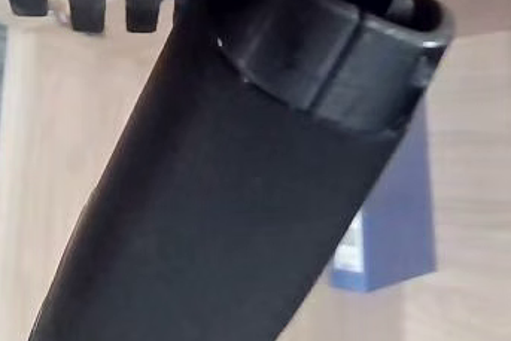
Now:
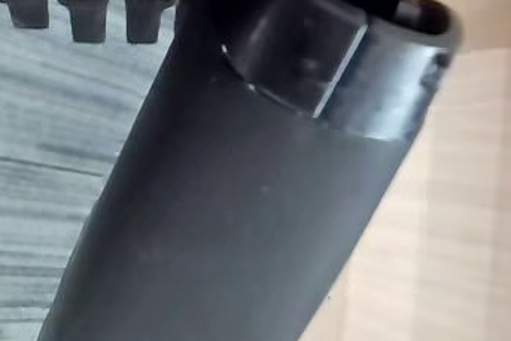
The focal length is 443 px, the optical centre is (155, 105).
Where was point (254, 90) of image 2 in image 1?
moved
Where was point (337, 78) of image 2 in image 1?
moved
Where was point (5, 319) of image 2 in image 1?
out of view
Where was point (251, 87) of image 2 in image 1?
moved
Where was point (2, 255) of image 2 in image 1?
out of view
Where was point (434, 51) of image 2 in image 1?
on the gripper
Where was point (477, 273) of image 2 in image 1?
hidden
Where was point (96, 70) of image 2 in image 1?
out of view
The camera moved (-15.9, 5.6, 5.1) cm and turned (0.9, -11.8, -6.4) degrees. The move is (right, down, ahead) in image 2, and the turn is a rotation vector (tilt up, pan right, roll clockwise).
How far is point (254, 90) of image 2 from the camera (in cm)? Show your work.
Match in image 1: it moved, so can't triangulate
Depth by eye ≈ 4.8 cm
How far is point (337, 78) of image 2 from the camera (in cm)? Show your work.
Match in image 1: it moved, so can't triangulate
Depth by eye ≈ 4.7 cm
